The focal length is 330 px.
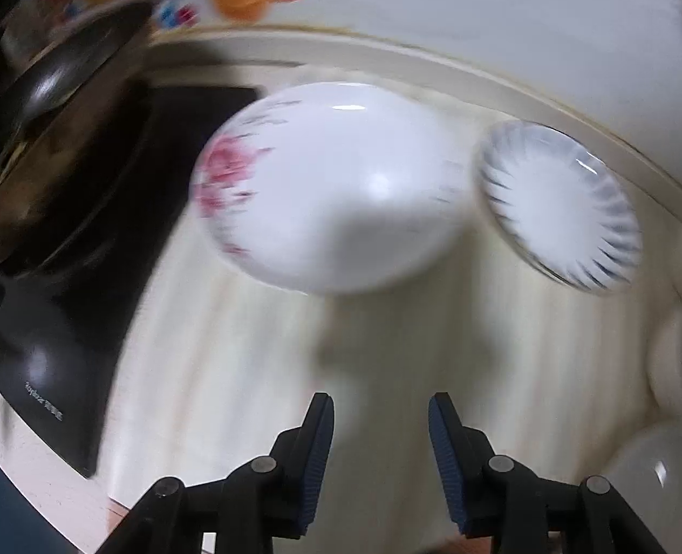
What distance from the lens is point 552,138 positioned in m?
0.301

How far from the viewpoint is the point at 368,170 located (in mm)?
269

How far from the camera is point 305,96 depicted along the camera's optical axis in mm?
265

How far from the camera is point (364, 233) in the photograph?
0.254 metres

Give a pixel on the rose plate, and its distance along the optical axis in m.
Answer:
[323,186], 0.268 m

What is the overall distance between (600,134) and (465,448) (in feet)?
1.431

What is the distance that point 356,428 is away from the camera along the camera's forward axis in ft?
0.696

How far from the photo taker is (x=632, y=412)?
0.202m

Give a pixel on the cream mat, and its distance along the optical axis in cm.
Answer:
[247,381], 22.7 cm

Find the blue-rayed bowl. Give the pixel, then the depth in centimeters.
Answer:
(560, 208), 27.3 centimeters

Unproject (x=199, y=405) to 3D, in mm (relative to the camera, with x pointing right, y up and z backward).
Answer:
(-110, -93, -221)

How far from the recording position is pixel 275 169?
10.52 inches

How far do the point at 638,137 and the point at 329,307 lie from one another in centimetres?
45.2

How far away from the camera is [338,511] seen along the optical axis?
0.190 m

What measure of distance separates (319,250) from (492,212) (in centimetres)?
15.6

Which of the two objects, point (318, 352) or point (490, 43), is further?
point (490, 43)

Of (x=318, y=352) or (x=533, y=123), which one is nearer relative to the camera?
(x=318, y=352)

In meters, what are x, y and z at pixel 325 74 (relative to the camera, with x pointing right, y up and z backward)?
(-0.025, 0.238, -0.336)

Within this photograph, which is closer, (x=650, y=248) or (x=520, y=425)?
(x=520, y=425)

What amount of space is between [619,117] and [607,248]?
0.199 m

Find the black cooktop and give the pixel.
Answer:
(53,337)
